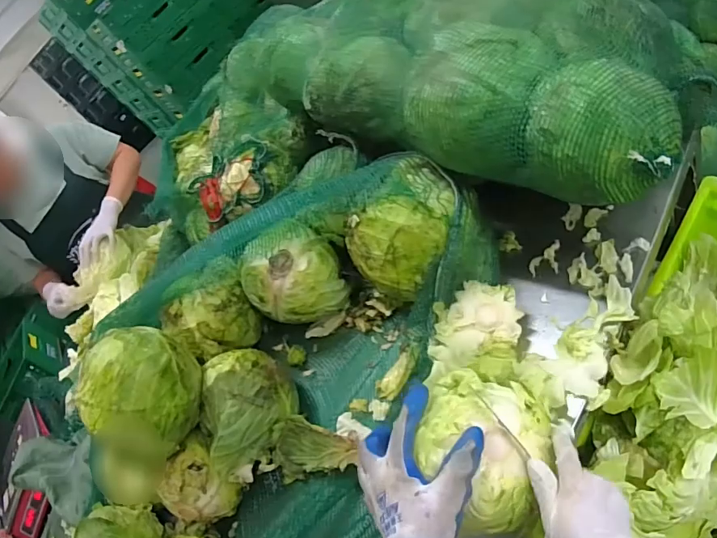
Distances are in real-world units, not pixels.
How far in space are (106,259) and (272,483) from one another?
75.7 cm

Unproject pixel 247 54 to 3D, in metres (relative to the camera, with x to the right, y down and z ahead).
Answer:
(-0.268, -0.495, 1.044)

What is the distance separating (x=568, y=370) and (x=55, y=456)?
3.470 ft

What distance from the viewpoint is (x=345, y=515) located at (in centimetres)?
53.2

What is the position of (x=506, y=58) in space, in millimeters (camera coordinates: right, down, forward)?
(136, -220, 458)

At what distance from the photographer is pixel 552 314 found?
0.560m

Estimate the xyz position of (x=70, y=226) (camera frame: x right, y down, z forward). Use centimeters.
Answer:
(-80.1, -15.8, 120.7)

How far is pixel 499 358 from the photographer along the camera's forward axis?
0.492 meters

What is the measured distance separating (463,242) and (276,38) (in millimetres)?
497

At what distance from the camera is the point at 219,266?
74.4 centimetres

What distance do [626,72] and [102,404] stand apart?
646 millimetres

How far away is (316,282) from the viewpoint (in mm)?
677

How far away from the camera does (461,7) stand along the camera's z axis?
0.581 m

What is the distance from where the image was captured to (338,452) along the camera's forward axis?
0.568 metres

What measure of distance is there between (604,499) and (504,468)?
8.9 cm

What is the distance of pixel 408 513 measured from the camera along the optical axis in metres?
0.354

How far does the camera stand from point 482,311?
0.562 meters
